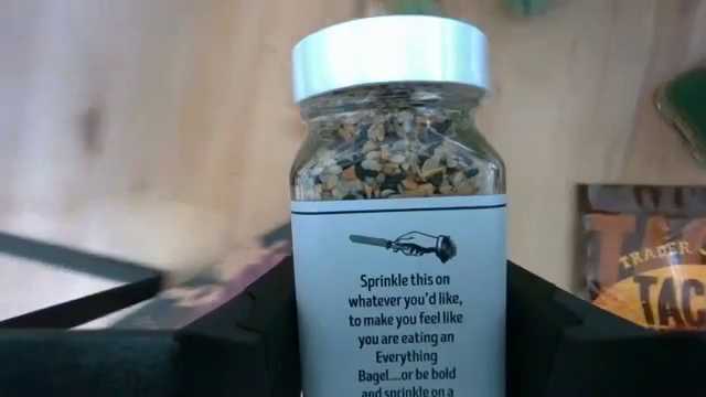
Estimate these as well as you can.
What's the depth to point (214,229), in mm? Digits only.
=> 186
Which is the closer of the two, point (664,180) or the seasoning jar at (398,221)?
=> seasoning jar at (398,221)
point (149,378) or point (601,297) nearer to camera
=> point (149,378)
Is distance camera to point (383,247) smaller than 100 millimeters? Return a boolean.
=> true
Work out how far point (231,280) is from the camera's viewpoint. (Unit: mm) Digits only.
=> 178
